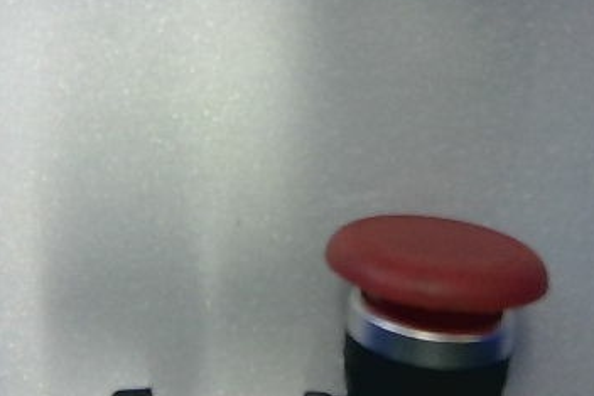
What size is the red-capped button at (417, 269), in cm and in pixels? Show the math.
Physical size ≈ 3.6 cm
Edges: (333, 269), (544, 269)
Size in the image = 544 − 333 = 211 px
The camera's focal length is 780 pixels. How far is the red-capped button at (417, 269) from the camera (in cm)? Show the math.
Depth = focal length × physical size ÷ size in the image = 780 × 3.6 ÷ 211 = 13.3 cm
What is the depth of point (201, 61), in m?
0.15
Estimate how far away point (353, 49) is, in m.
0.15
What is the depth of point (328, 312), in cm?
15.9
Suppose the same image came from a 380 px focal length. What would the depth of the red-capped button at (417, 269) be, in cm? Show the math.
Depth = focal length × physical size ÷ size in the image = 380 × 3.6 ÷ 211 = 6.5 cm
